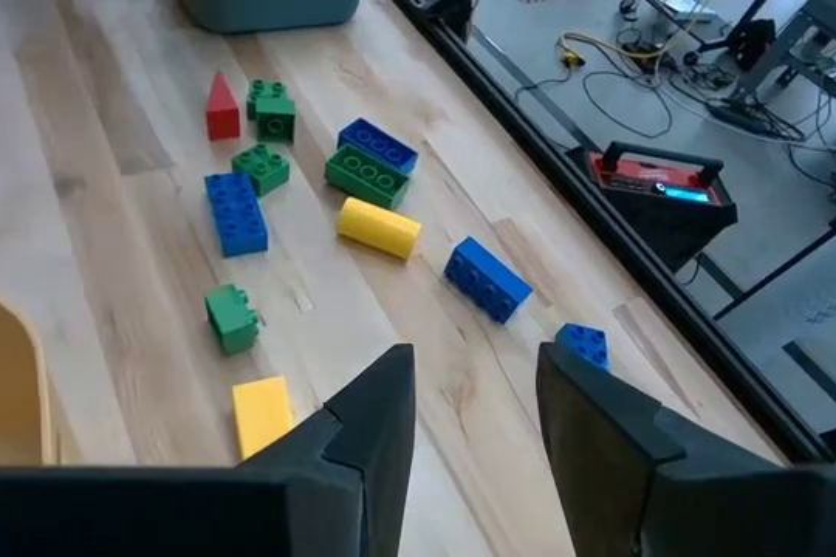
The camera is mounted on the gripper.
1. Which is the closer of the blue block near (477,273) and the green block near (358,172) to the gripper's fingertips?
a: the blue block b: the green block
a
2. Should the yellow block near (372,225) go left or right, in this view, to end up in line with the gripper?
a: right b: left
a
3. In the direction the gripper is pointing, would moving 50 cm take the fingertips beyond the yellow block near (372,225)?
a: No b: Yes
b
